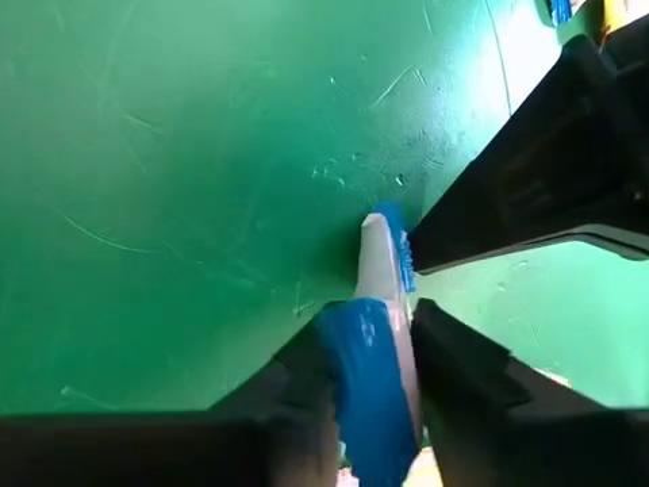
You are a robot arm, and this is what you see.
Q: What's the camera depth reading for point 350,268? Use a full sentence.
A: Point 350,268 lies at roughly 13.8 cm from the camera.
Q: Given 10 cm, is point 431,292 nearer the camera than that?
A: nope
Q: distance between point 350,268 and point 254,135? Tell me briefly.
A: Straight-line distance, point 350,268 to point 254,135: 5.0 cm.
Q: Estimate the distance from the camera to point 564,355. Use a full sentence.
A: The distance from the camera to point 564,355 is 23.8 cm.
Q: What depth would a depth sensor at the camera report for point 368,180? Use a full sentence.
A: Point 368,180 appears at a camera distance of 14.1 cm.
Q: How far does point 302,121 lie from the point of view of this shot? Use a full sentence.
A: The z-distance from the camera to point 302,121 is 12.5 cm.
Q: Point 302,121 to point 564,355, how far? Use a full sentence.
A: Point 564,355 lies at a distance from point 302,121 of about 20.5 cm.
Q: How far from the camera would you say point 254,135 is? Use a full sentence.
A: Point 254,135 lies at roughly 11.6 cm from the camera.
